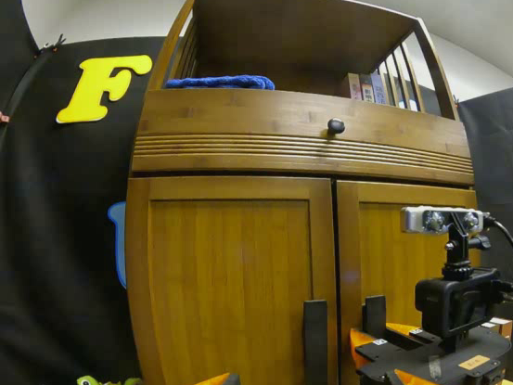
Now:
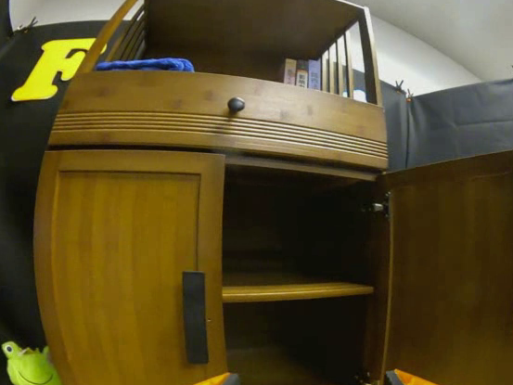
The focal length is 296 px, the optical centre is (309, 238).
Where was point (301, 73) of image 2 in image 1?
[366, 88]
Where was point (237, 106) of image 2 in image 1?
[337, 127]
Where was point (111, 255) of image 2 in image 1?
[220, 288]
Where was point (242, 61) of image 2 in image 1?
[298, 77]
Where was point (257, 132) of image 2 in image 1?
[358, 154]
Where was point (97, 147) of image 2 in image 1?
[190, 172]
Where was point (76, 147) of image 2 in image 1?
[166, 173]
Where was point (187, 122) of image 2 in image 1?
[288, 145]
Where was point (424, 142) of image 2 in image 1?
[477, 148]
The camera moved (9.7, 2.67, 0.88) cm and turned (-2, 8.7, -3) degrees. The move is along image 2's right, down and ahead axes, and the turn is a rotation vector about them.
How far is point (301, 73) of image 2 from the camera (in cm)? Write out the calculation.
Same point in image 1: (366, 88)
Lens distortion: too large to triangulate
Estimated depth ≈ 72.7 cm
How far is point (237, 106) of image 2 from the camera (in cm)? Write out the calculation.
Same point in image 1: (337, 127)
Lens distortion: too large to triangulate
Estimated depth ≈ 39.5 cm
